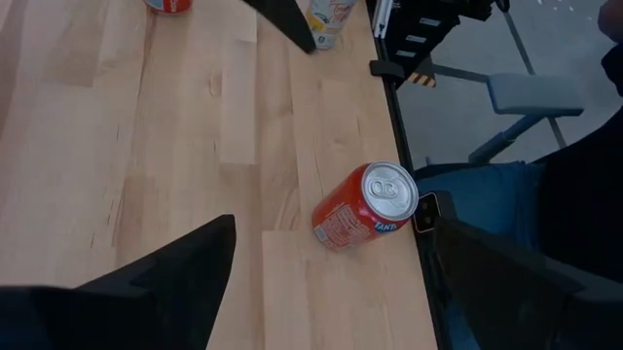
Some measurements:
Suppose one were moved onto the camera's line of sight to the other, both keeping their distances. Which of the red can located at 366,208 or the white can located at 329,15 would be blocked?
the white can
Suppose you list the objects from nearest to farthest relative to the camera. Is the red can located at 366,208 listed later than the white can located at 329,15?
no
If the picture loses rows of pixels from its top, does the white can located at 329,15 outlast the red can located at 366,208?
no
If this image were a map with north pointing up, which of the red can located at 366,208 or the white can located at 329,15 would lie further north?
the white can
